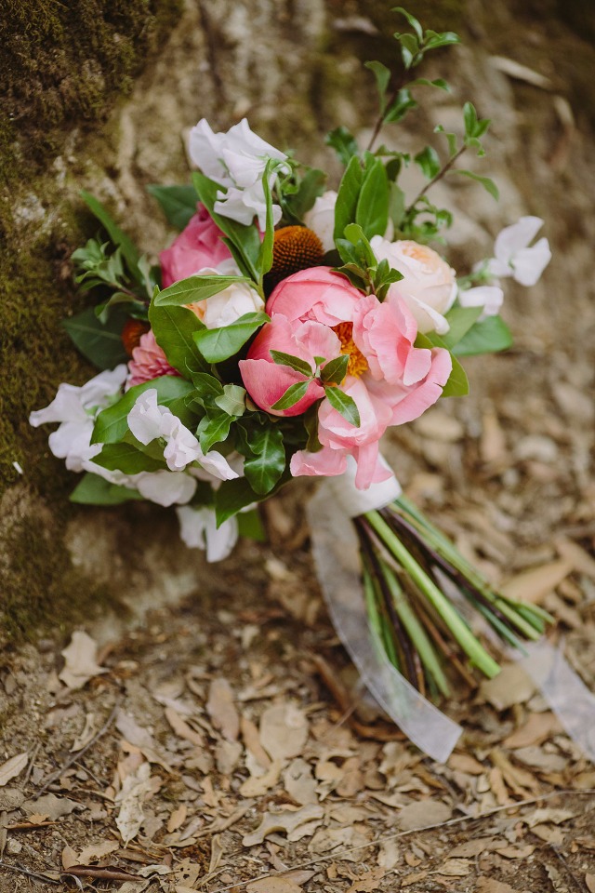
[INFO] the bundle of cut stems width, estimated: 86 millimetres.
[INFO] the pink peony at (369,369) width, estimated: 116 millimetres.
[INFO] the flower stem at (435,597) width, estimated: 8 millimetres.
[INFO] depth order the pink peony at (369,369) vs the flower stem at (435,597) - farther: The flower stem.
[INFO] the bundle of cut stems or the green leaf at (269,224) nearer camera: The green leaf.
[INFO] 3D distance between the green leaf at (269,224) and the white ribbon wrap at (354,611): 295 millimetres.
[INFO] line length the flower stem at (435,597) to the pink peony at (369,369): 188 millimetres.
